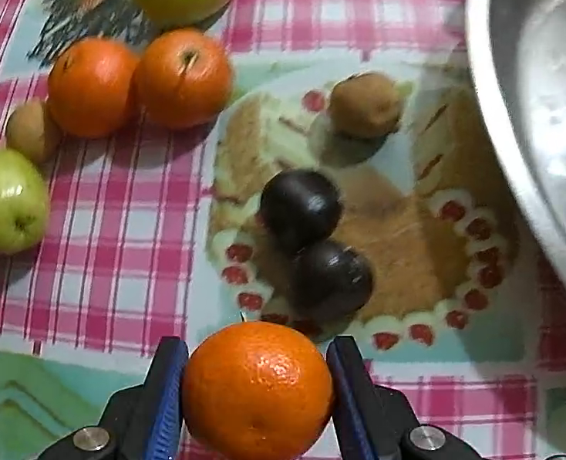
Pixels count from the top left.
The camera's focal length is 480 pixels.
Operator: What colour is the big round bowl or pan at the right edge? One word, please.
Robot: Silver
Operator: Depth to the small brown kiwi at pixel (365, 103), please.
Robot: 0.155 meters
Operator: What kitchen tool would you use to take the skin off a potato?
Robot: A vegetable peeler
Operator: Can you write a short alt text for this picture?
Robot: A gripper holds an orange fruit over a checked tablecloth scattered with other fruit.
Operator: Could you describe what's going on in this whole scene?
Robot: A gripper is holding an orange citrus fruit above a table covered with a pink and white checked, patterned cloth. Two more orange fruits, two dark round fruits, a couple of small brown roundish items and some green fruit are spread around. Part of a shiny metal bowl or pan shows on the right.
